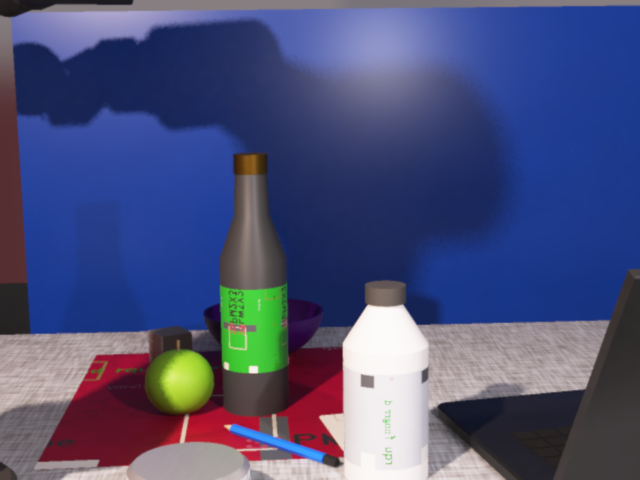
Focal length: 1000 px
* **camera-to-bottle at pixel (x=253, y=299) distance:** 34.4 in
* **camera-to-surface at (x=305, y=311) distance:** 44.7 in
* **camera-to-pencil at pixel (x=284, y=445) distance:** 31.7 in
